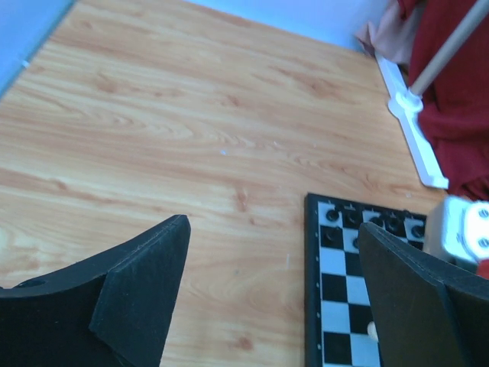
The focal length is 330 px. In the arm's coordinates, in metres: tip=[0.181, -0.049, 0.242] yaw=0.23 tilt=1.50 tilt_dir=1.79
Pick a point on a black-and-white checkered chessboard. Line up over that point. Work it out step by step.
Black-and-white checkered chessboard: at (341, 347)
Going straight down, the gripper lands at: (212, 334)
Error right in the picture ≈ 0.134 m
Error up in the picture ≈ -0.006 m
Picture right, in the arm's axes = (cos(yaw), sin(yaw)) = (cos(0.23), sin(0.23)) = (0.974, 0.228)
Picture up, in the arm's axes = (-sin(yaw), cos(yaw)) = (-0.228, 0.974)
Move = error right · picture right + error up · picture up = 0.134 · (0.974, 0.228) + (-0.006) · (-0.228, 0.974) = (0.132, 0.025) m
Target = tip + move = (0.181, -0.049) + (0.132, 0.025) = (0.313, -0.024) m
Distance to move = √(0.132² + 0.025²) = 0.134 m
Lined up before the move (within 0.02 m)? 0.134 ≥ 0.02, so no
